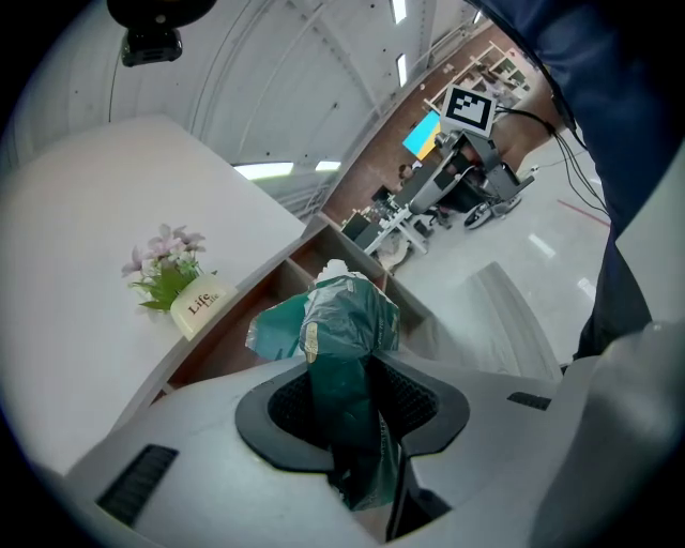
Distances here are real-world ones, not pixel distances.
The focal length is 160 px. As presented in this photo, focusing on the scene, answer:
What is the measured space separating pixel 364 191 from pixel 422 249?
289.5 cm

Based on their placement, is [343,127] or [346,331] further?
[343,127]

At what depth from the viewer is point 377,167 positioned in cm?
409.3

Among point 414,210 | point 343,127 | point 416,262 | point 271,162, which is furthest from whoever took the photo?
point 343,127

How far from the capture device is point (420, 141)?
11.011ft

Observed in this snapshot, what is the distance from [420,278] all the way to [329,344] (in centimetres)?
233.2

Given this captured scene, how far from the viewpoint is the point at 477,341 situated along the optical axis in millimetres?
379

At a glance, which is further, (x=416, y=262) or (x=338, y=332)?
(x=416, y=262)

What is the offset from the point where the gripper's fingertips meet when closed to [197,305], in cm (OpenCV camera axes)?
(-24.0, -0.2, 8.7)

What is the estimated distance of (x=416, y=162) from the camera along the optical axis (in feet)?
12.111

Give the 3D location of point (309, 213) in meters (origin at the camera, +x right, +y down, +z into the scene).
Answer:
(-1.040, -1.698, 4.402)

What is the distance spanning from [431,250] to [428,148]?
315.9 cm

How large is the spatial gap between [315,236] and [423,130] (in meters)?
4.972

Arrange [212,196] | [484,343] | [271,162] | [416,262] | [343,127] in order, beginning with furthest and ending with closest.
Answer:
[343,127]
[416,262]
[271,162]
[212,196]
[484,343]

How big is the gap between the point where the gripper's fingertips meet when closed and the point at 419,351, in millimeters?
563

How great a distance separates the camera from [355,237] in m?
2.761

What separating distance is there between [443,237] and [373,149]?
350.3 cm

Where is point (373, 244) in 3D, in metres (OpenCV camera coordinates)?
(0.458, -0.484, 2.716)

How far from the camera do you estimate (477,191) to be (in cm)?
18.9

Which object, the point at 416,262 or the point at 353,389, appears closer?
the point at 353,389

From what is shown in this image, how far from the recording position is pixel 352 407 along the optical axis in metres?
0.081

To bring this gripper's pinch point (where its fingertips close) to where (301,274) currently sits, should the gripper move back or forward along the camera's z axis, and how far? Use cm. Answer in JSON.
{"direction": "forward", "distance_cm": 24.6}

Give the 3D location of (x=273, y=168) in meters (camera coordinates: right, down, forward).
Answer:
(-0.943, -1.354, 1.779)

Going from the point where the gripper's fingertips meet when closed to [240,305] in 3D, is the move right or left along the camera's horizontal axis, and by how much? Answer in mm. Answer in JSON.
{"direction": "left", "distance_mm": 205}

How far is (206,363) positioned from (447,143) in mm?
541

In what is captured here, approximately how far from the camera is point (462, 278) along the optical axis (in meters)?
1.466

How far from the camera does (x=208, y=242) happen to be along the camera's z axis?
36.8 centimetres
